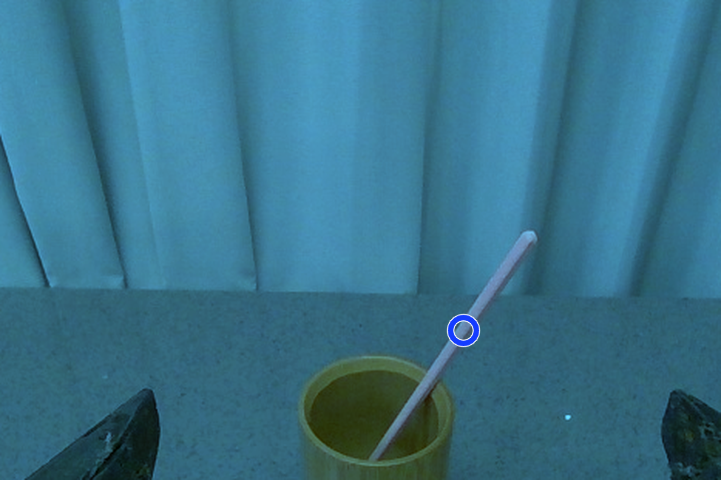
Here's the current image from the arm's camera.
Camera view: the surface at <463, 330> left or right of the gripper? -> right
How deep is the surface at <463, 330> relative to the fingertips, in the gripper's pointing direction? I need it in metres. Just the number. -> 0.179
